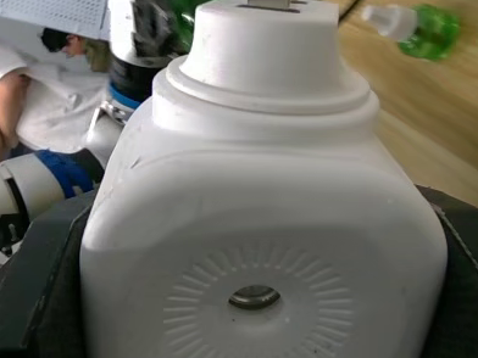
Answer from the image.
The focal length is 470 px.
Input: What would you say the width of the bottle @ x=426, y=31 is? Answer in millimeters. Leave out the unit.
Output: 41
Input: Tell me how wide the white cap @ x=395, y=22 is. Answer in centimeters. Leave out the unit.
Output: 2.6
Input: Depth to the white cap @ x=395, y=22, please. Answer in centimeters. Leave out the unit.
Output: 37.8
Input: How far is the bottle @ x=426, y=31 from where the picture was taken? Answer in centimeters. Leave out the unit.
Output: 39.1
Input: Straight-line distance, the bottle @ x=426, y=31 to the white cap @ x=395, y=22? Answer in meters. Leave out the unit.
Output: 0.034
